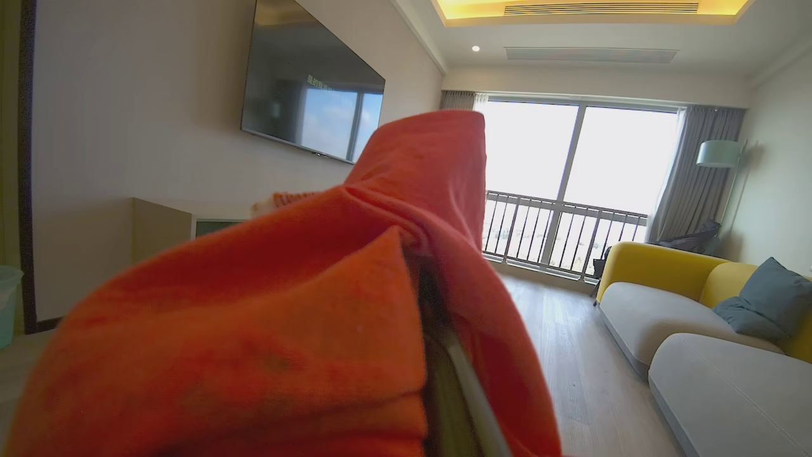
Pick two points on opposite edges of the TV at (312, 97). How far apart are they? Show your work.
True size ≈ 69.9 cm
Edge pixels: (305, 149), (322, 25)
Size in the image = √((322 - 305)² + (149 - 25)²) = 125 px
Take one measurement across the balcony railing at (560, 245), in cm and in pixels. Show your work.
True size ≈ 75.7 cm
Edge pixels: (557, 271), (567, 202)
Size in the image = √((567 - 557)² + (271 - 202)²) = 70 px
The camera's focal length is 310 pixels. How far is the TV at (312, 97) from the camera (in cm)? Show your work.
Distance from the camera = focal length · true size / size in the image = 310 · 69.9 / 125 = 173.4 cm
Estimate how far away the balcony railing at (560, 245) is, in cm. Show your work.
Distance from the camera = focal length · true size / size in the image = 310 · 75.7 / 70 = 335.2 cm
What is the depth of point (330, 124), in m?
1.967
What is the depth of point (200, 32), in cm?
124.5
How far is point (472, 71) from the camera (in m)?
3.589
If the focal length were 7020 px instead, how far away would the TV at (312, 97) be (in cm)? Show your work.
Distance from the camera = focal length · true size / size in the image = 7020 · 69.9 / 125 = 3925.6 cm
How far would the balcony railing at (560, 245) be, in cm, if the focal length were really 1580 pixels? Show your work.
Distance from the camera = focal length · true size / size in the image = 1580 · 75.7 / 70 = 1708.7 cm
